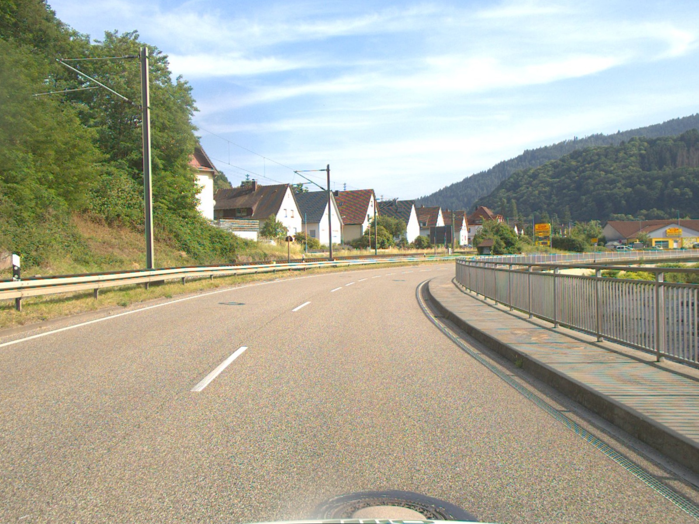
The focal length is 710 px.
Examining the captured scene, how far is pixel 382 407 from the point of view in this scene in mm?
7252

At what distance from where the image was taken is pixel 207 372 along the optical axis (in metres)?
9.07

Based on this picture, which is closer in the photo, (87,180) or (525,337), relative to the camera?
(525,337)

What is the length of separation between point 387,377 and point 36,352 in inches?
213

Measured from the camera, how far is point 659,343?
9.43 m

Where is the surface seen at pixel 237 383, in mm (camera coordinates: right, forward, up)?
(-1334, 8362, -1373)

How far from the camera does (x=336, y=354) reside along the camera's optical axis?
36.5 ft

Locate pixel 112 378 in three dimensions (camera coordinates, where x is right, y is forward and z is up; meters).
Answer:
(-2.83, 8.42, -1.33)

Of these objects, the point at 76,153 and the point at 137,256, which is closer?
the point at 76,153

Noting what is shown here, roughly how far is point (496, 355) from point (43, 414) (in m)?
7.10

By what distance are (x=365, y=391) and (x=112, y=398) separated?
2.78m

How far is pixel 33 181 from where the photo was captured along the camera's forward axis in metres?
32.4

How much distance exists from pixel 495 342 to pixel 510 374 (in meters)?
3.00

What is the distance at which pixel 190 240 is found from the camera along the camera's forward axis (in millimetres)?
49781

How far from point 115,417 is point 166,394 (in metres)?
1.20

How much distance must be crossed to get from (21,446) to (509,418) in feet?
14.2

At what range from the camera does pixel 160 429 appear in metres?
6.11

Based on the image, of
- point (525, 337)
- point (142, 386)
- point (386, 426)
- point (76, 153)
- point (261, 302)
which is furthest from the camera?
point (76, 153)

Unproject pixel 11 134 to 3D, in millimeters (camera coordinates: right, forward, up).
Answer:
(-14801, 30694, 5332)

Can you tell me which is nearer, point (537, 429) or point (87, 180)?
point (537, 429)

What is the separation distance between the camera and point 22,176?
3113cm

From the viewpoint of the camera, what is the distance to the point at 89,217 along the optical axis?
4322cm

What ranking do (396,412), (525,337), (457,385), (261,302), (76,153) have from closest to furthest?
(396,412) < (457,385) < (525,337) < (261,302) < (76,153)
